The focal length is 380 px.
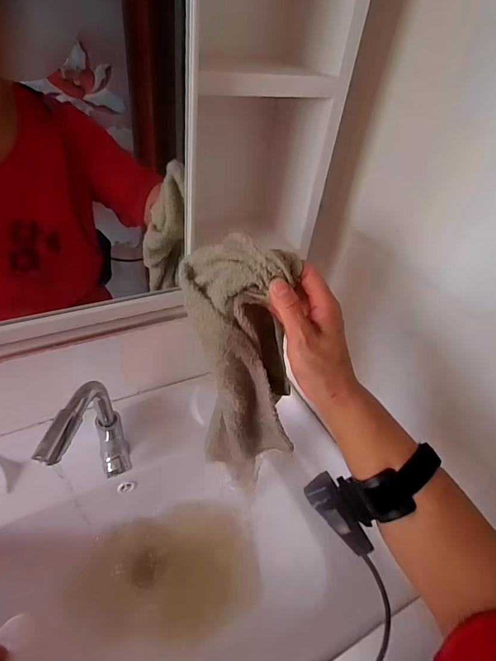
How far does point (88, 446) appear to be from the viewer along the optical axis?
64.5cm

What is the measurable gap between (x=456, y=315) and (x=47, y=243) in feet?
2.229

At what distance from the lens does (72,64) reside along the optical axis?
48.89 inches

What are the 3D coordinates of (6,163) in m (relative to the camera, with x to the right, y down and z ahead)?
(-0.400, -0.276, 0.647)

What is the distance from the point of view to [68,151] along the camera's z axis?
688 mm

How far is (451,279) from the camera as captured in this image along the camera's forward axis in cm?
43.7

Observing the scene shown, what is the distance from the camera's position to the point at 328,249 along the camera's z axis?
596 mm

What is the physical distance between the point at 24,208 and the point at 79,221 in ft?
0.315

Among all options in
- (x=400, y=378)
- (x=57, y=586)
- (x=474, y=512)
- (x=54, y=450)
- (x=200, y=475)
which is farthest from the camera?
(x=200, y=475)

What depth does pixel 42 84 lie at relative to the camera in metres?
1.208

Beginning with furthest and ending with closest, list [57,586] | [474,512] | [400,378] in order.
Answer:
[57,586], [400,378], [474,512]

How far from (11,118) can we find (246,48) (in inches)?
17.34

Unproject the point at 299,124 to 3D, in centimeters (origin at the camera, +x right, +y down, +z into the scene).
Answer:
(5.9, -23.3, 44.5)

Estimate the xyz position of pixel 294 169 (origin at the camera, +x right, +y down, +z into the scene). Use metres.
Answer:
(0.057, -0.194, 0.472)

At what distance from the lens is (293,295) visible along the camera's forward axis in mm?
325

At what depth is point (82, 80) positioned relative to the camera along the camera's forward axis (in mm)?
1275

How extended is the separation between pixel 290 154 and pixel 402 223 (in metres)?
0.161

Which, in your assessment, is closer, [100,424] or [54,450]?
[54,450]

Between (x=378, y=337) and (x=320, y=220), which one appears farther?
(x=320, y=220)

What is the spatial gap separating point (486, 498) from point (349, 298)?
30.8 centimetres

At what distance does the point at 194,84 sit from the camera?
31.1 cm

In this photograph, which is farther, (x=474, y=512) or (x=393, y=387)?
(x=393, y=387)

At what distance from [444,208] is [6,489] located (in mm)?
733
